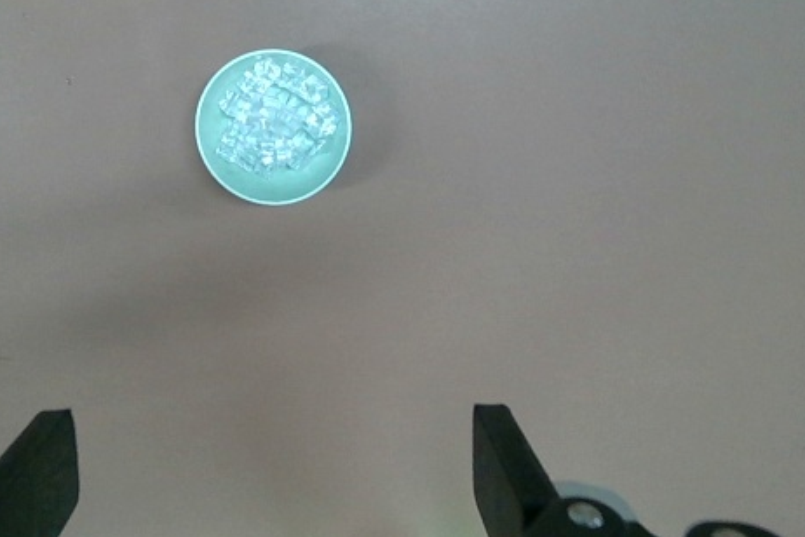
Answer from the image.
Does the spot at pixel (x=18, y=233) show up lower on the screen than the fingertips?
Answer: No.
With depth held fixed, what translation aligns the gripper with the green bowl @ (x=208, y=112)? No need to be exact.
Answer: Left 8 cm, up 6 cm.
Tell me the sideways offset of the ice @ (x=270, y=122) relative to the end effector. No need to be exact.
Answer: Left 3 cm.
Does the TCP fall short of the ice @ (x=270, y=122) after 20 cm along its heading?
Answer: Yes.
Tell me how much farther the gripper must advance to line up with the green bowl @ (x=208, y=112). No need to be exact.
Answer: 44 cm.
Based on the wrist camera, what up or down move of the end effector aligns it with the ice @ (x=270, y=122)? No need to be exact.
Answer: Up 5 cm.
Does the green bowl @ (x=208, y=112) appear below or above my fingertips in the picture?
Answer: Above.
